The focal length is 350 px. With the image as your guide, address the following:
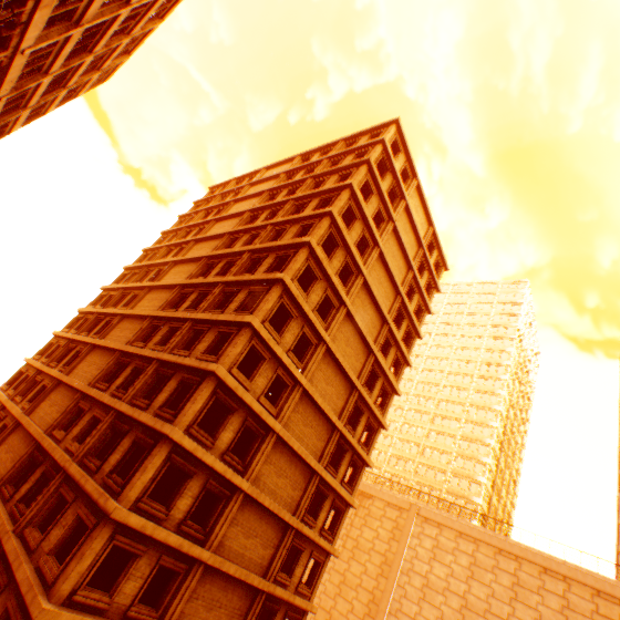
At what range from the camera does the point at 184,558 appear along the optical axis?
14803 millimetres

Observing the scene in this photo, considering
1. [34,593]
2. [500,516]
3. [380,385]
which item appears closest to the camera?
[34,593]

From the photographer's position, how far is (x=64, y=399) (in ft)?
70.7

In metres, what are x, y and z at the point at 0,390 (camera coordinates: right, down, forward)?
(-25.11, 6.51, 28.07)

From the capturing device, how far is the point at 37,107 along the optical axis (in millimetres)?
23394

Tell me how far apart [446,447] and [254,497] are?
4905 centimetres

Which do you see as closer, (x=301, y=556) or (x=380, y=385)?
(x=301, y=556)

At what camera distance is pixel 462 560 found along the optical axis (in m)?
39.3

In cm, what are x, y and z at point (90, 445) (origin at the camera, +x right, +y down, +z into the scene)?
(-1020, 629, 1617)

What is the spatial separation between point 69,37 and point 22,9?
5.41 m

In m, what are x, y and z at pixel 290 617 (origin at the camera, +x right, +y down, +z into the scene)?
(-1.09, 17.14, 19.80)

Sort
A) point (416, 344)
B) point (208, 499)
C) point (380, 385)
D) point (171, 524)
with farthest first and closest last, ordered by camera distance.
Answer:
point (416, 344) > point (380, 385) > point (208, 499) > point (171, 524)

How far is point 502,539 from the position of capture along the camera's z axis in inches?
1528

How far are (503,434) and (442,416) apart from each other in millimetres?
9769

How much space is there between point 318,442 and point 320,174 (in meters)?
19.4

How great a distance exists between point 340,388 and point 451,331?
56950 mm

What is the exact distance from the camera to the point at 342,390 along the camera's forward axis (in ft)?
76.6

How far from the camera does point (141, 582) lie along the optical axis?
13425 millimetres

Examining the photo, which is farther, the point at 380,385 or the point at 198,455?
the point at 380,385

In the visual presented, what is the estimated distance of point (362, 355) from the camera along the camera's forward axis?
25.1 metres

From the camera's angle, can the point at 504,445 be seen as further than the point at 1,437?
Yes

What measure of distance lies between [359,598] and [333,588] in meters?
3.37

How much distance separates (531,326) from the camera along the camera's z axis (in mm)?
77080
